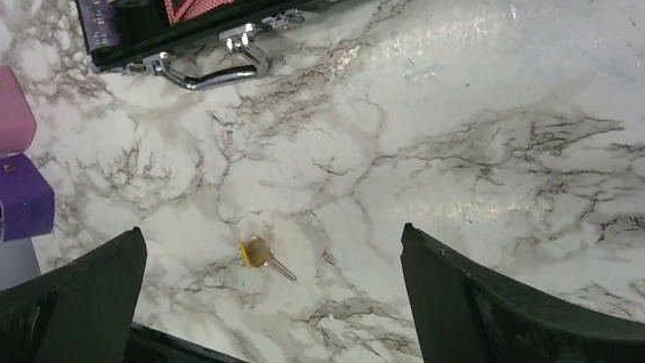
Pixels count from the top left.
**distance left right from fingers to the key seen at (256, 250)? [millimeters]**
23 mm left

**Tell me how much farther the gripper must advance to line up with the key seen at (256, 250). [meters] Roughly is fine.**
about 0.12 m

